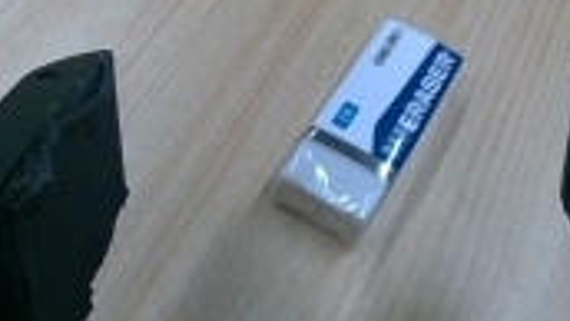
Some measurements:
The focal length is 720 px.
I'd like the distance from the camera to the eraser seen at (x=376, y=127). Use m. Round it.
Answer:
About 0.13 meters.
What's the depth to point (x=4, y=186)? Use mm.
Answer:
Somewhere near 73 millimeters.
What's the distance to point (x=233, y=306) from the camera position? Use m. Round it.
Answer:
That's 0.12 meters.
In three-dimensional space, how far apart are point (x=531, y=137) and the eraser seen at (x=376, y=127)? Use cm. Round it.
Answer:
They're about 4 centimeters apart.
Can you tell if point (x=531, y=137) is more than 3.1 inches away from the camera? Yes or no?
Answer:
yes
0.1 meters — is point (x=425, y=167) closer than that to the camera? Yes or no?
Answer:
no
